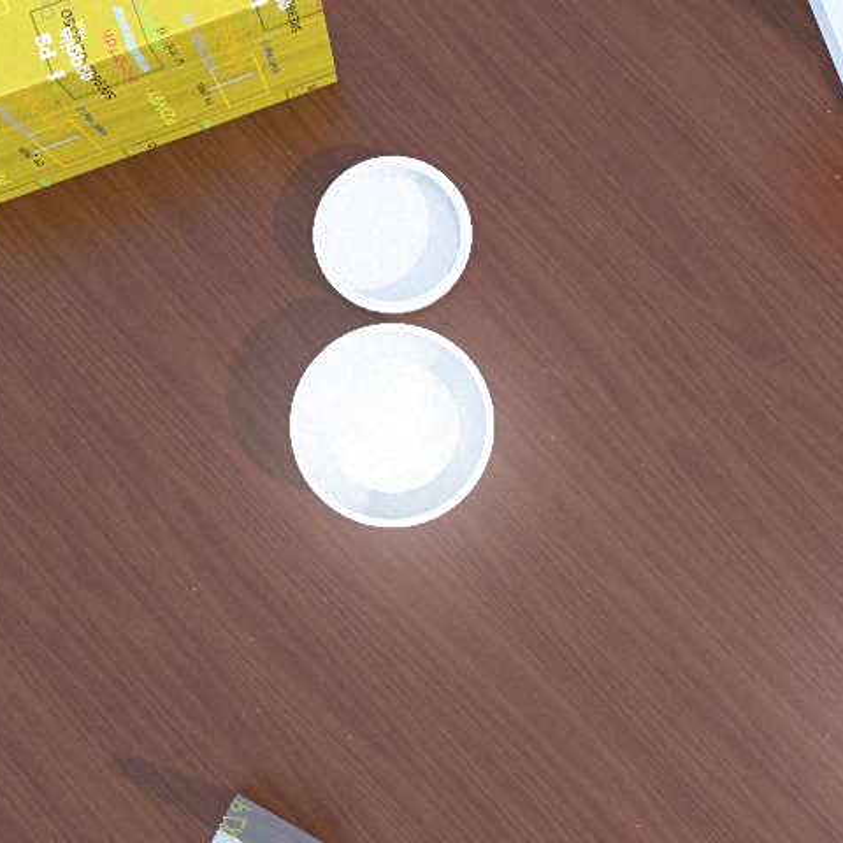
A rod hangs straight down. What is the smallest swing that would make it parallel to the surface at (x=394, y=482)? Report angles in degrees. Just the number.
89

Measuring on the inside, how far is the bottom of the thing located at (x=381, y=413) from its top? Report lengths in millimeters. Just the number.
14

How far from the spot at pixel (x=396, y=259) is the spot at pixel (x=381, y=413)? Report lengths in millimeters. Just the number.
69

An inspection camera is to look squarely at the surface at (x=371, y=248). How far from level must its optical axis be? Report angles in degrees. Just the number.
90

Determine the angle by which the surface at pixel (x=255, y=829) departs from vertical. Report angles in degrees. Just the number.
0

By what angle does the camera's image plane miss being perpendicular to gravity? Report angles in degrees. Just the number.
3

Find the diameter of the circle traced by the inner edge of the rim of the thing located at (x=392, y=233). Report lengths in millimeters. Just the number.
60

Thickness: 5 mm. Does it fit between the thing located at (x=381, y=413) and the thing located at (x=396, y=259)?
Yes

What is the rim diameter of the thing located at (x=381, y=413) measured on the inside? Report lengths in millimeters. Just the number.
79

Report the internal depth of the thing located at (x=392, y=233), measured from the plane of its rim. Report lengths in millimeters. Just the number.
9

